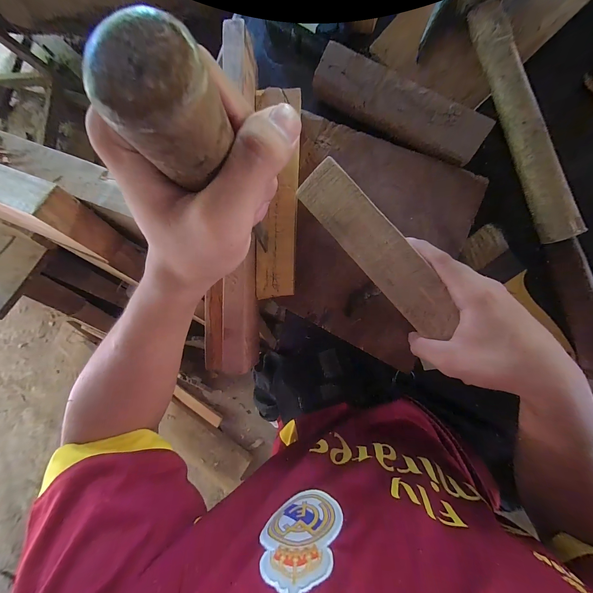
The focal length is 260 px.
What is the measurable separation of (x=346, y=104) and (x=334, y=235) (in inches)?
6.49

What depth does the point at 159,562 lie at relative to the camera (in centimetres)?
16.9

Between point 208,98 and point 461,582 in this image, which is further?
point 461,582

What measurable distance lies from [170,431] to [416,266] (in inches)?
43.85

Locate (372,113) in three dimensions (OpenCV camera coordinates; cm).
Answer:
(8.4, -20.2, 29.2)

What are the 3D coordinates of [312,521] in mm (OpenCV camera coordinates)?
(11, 157, 185)

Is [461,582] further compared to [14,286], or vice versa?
[14,286]

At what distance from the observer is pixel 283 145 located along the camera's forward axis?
10.2 centimetres

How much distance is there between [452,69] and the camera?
0.954ft

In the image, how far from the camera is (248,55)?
0.270 m

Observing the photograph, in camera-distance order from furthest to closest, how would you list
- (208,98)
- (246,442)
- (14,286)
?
(246,442) → (14,286) → (208,98)

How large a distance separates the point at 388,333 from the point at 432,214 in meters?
0.139

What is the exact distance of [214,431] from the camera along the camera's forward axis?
1019 millimetres

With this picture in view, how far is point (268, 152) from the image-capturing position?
97mm

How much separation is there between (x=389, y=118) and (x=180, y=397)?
1082 mm

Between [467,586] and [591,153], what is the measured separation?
0.446 metres

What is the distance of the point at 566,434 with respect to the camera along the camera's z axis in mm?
202

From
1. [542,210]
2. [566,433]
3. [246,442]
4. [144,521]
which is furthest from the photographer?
[246,442]

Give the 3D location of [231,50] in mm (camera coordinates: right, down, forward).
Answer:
(-65, -243, 260)

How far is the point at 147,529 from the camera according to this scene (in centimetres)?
18.0

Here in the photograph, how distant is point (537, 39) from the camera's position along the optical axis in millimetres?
285

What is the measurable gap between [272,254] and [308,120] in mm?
166

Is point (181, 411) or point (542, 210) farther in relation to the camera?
point (181, 411)
